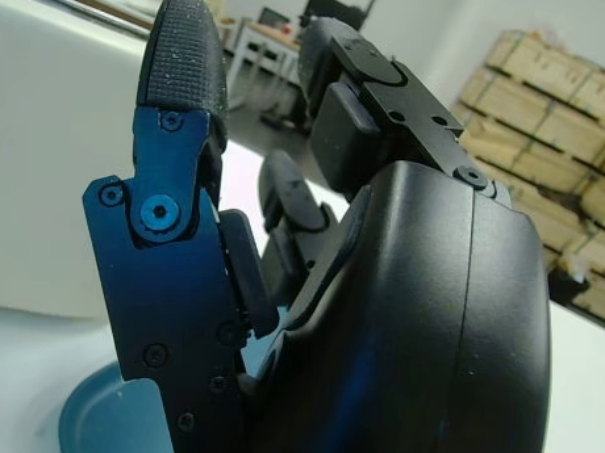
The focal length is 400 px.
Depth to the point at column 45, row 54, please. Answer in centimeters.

14.8 centimeters

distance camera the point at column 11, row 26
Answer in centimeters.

14.0 centimeters

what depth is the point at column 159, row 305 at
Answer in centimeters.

6.6 centimeters

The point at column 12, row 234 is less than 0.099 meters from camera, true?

No

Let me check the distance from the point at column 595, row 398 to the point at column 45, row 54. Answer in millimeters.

545 millimeters

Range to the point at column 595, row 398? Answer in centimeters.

42.2 centimeters

